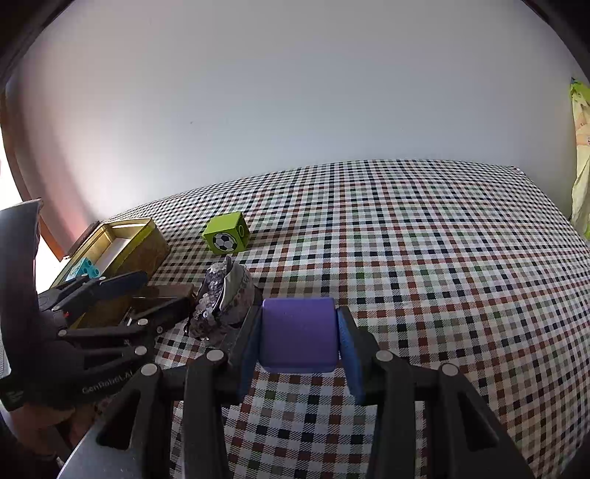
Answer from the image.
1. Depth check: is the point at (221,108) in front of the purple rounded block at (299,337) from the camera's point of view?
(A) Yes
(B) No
B
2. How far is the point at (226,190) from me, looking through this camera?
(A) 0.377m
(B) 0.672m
A
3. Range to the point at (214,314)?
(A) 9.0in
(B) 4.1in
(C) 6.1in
C
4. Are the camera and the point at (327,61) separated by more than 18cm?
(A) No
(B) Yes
B
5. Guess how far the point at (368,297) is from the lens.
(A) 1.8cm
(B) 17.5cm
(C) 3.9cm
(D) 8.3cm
B
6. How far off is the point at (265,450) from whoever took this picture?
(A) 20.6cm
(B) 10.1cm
B
